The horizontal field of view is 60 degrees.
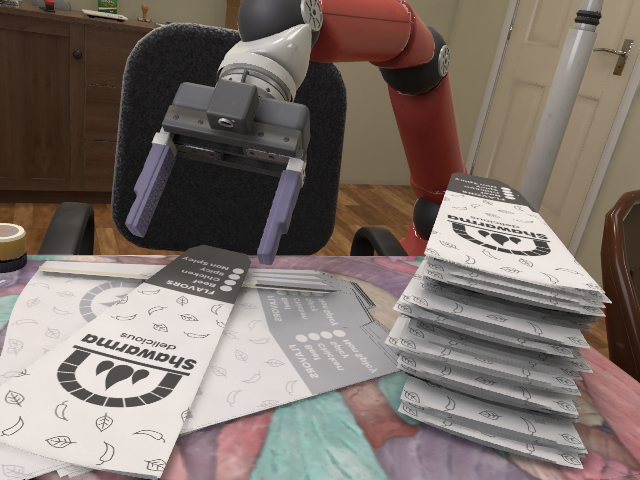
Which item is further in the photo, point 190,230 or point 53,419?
point 190,230

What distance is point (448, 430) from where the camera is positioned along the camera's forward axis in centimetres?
33.0

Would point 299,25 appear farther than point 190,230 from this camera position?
No

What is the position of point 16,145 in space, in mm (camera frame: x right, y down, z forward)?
(-1257, -391, 2279)

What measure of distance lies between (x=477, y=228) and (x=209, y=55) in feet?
1.994

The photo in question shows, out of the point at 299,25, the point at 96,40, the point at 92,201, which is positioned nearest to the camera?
the point at 299,25

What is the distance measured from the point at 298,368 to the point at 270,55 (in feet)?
0.849

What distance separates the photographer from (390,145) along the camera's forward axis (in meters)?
3.548

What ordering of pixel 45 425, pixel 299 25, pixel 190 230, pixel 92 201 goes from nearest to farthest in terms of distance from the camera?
1. pixel 45 425
2. pixel 299 25
3. pixel 190 230
4. pixel 92 201

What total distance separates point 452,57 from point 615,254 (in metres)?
3.077

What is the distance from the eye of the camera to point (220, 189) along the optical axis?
93.4cm

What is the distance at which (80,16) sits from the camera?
2.218m

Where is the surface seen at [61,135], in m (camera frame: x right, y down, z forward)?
(-1.097, -0.443, 2.333)

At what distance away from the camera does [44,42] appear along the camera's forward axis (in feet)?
7.123

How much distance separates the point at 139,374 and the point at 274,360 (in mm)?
87

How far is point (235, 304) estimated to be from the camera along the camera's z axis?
0.430 meters

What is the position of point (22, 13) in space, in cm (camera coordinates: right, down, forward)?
(-112.8, -85.9, 208.6)

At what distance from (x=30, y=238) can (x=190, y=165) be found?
149.7 centimetres

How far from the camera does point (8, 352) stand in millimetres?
333

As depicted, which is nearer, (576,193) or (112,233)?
(112,233)

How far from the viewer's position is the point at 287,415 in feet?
1.068

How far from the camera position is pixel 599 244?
8.228ft

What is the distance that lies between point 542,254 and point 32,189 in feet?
7.983
